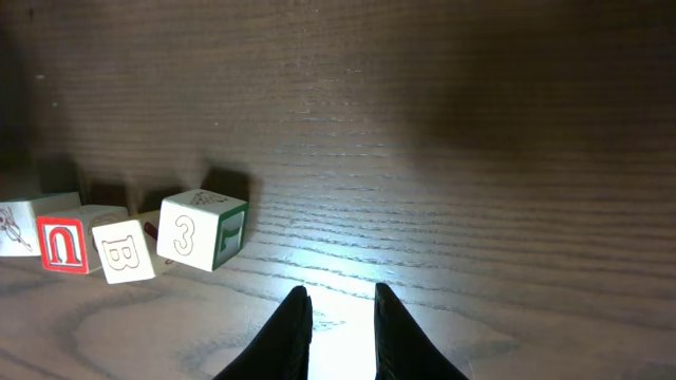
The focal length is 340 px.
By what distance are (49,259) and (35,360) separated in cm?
11.6

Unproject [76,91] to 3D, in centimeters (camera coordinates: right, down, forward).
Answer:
(-14.9, -5.6, 19.5)

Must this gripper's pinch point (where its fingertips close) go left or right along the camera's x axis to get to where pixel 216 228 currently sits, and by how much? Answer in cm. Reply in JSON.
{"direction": "left", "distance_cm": 5.4}

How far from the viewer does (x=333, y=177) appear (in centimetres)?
17.0

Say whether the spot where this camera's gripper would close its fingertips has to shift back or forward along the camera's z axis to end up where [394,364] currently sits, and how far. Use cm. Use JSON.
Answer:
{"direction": "back", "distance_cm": 3.1}

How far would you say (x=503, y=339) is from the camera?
0.17 meters

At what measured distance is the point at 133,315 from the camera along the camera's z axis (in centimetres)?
21.2

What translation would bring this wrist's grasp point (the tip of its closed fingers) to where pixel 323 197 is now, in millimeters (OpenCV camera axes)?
(-5, -30, 78)

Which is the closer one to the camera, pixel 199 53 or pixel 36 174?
pixel 199 53

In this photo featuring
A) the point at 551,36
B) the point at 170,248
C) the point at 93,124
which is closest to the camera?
the point at 551,36

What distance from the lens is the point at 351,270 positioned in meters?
0.18

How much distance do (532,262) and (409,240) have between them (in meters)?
0.06

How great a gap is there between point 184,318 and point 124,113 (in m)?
0.12

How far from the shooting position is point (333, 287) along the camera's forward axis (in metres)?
0.18

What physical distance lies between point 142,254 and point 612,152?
0.712 feet

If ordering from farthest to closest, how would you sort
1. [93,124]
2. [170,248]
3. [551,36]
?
1. [93,124]
2. [170,248]
3. [551,36]

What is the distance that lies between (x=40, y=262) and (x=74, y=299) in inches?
1.31

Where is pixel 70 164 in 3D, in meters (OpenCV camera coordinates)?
(-0.159, -0.015, 0.204)

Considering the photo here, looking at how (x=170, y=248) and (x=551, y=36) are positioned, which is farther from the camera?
(x=170, y=248)

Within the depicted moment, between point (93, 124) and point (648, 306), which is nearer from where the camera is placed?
point (648, 306)

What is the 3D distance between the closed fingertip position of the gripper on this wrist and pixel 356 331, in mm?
96

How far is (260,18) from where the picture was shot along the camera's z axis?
16.6 centimetres

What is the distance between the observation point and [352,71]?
6.31 inches

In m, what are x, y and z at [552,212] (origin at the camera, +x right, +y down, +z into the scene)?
(0.097, 0.011, 0.151)

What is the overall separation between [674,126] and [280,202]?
0.17 meters

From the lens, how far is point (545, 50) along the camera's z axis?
0.14 meters

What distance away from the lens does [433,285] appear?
0.17 m
